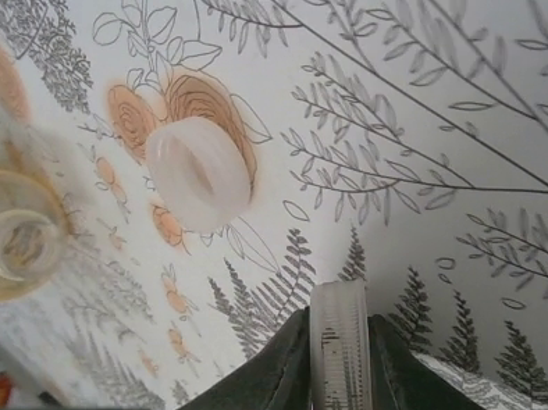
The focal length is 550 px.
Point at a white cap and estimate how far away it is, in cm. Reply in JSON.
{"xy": [192, 193], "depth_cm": 16.5}
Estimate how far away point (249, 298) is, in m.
0.19
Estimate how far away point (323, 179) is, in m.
0.14
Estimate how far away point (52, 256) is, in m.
0.24
